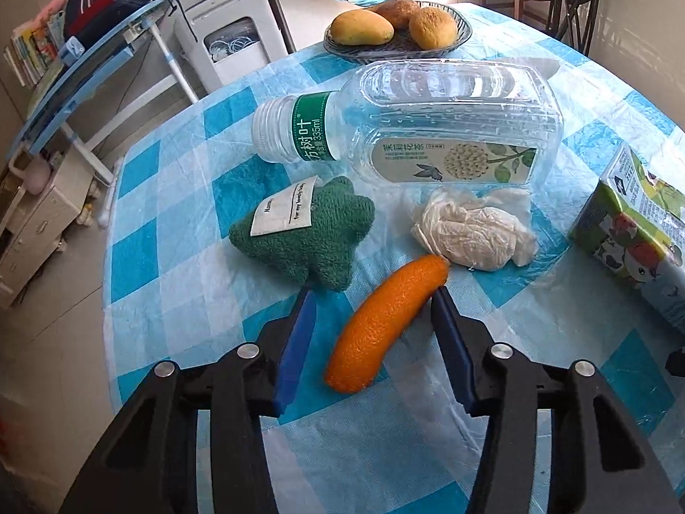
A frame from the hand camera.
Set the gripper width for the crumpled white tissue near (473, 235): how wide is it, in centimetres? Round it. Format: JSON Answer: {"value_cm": 3}
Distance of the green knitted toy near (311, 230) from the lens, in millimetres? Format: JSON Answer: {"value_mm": 125}
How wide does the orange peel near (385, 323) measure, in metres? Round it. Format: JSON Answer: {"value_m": 0.02}
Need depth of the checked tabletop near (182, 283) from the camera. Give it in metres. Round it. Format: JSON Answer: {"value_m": 0.15}
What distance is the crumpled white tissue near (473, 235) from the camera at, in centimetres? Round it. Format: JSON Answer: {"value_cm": 12}
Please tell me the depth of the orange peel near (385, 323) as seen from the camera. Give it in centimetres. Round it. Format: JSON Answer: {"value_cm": 11}
